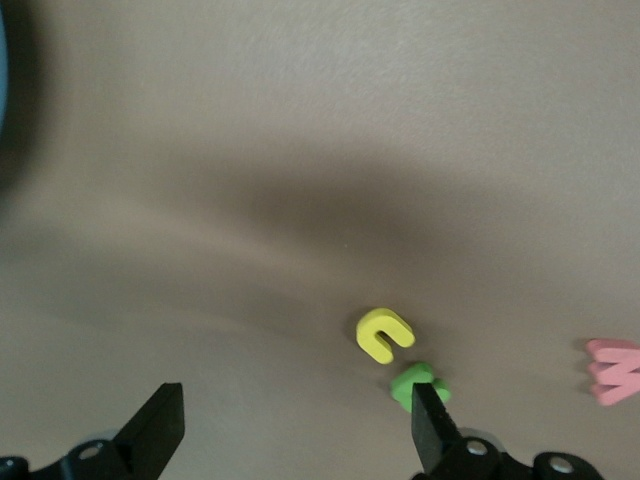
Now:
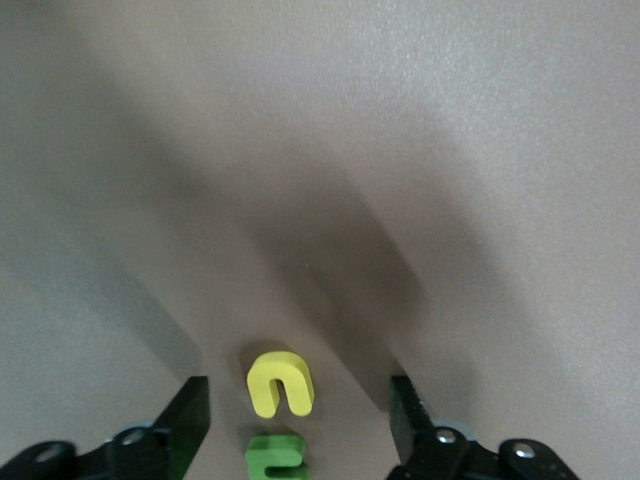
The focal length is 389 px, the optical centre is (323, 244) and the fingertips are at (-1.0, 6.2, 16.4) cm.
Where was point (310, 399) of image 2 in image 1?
[409, 331]
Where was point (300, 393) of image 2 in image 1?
[399, 331]
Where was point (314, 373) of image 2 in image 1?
[402, 313]
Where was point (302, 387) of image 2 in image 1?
[398, 326]
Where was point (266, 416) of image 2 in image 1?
[387, 361]
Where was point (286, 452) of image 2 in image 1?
[419, 376]
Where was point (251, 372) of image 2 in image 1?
[358, 337]
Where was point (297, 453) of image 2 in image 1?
[427, 373]
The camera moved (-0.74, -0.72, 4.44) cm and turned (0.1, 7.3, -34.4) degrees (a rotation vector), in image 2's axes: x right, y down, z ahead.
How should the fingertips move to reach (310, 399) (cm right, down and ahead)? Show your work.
In image 1: (409, 331)
Lens distortion: small
With the camera's turn undone = (409, 331) rotated by (-0.1, -7.3, 34.4) degrees = (298, 349)
Parallax in y = 349 − 399 = -50 px
Pixels from centre = 349 − 244 = 105 px
Depth = (focal length × move down − pixels from centre × move ahead) / parallax = (389 × (-0.72) − 105 × 4.44) / (-50) = (-280.08 − 466.2) / (-50) = -746.28 / (-50) = 14.9 cm
Right of the camera = (x − centre x) × depth / focal length = (310 − 323) × 14.9 / 389 = -0.5 cm
Down from the camera = (y − centre y) × depth / focal length = (399 − 244) × 14.9 / 389 = 5.9 cm
Offset = (right, down, depth) − fingertips = (-0.5, 5.9, 14.9) − (-1.0, 6.2, 16.4) = (0.5, -0.3, -1.5) cm
Between the fingers? yes
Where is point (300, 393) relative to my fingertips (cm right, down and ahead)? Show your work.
In image 1: (399, 331)
Lens distortion: small
With the camera's turn undone = (399, 331) rotated by (-0.1, -7.3, 34.4) degrees = (290, 344)
Parallax in y = 344 − 393 = -49 px
Pixels from centre = 344 − 244 = 100 px
Depth = (focal length × move down − pixels from centre × move ahead) / parallax = (389 × (-0.72) − 100 × 4.44) / (-49) = (-280.08 − 444) / (-49) = -724.08 / (-49) = 14.8 cm
Right of the camera = (x − centre x) × depth / focal length = (300 − 323) × 14.8 / 389 = -0.9 cm
Down from the camera = (y − centre y) × depth / focal length = (393 − 244) × 14.8 / 389 = 5.7 cm
Offset = (right, down, depth) − fingertips = (-0.9, 5.7, 14.8) − (-1.0, 6.2, 16.4) = (0.1, -0.5, -1.6) cm
Between the fingers? yes
